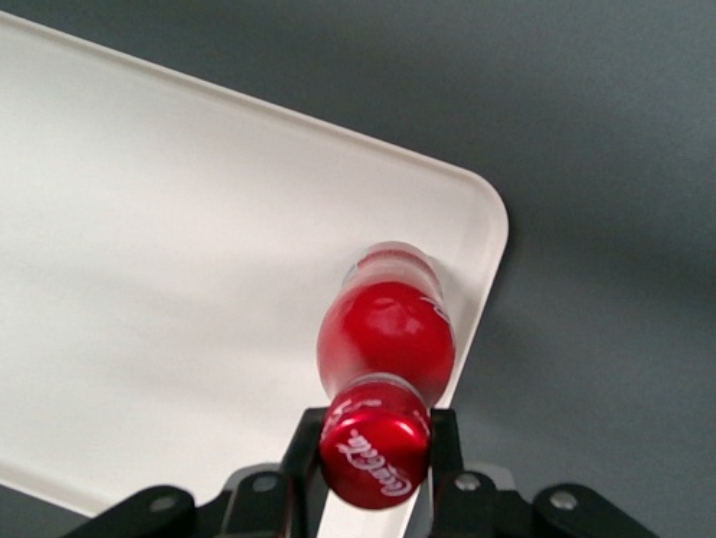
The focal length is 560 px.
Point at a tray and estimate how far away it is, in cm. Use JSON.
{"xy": [151, 227], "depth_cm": 33.8}
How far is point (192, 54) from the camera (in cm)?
33.8
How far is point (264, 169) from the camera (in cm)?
33.6
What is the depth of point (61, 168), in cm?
34.0
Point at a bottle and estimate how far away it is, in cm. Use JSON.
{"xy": [386, 341], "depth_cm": 17.1}
